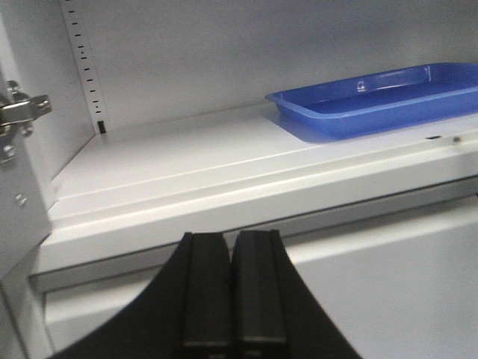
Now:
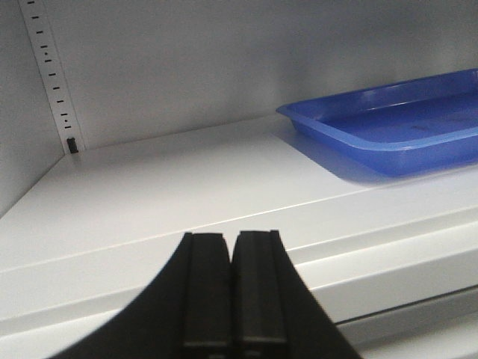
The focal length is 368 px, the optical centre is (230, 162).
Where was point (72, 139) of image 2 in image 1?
[102, 122]
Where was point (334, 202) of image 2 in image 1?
[295, 153]
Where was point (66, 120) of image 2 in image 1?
[97, 106]
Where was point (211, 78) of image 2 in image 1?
[214, 73]
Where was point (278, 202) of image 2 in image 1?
[259, 155]
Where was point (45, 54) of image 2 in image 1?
[82, 52]
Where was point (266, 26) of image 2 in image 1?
[258, 31]
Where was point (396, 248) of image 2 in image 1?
[328, 174]
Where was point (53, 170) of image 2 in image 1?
[90, 144]
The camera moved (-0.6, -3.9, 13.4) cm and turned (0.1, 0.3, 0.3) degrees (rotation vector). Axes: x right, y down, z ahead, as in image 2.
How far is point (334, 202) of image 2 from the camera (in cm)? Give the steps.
Same point in image 1: (295, 153)
Lens distortion: small
Corrected for the turn = (295, 153) rotated by (-0.1, -0.3, -0.3) degrees = (293, 153)
Disparity in y = 153 - 202 = -49 px
Pixels from centre = 153 - 162 = -9 px
Depth = (focal length * move down - pixels from centre * move ahead) / disparity = (368 * (-3.9) - (-9) * 13.4) / (-49) = (-1435.2 - (-120.6)) / (-49) = -1314.6 / (-49) = 26.8 cm
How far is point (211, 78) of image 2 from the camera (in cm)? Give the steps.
Same point in image 1: (214, 73)
Lens distortion: small
Corrected for the turn = (214, 73) rotated by (-0.1, -0.3, -0.3) degrees = (212, 74)
Disparity in y = 74 - 78 = -4 px, too small to triangulate
Depth by eye ≈ 59.0 cm
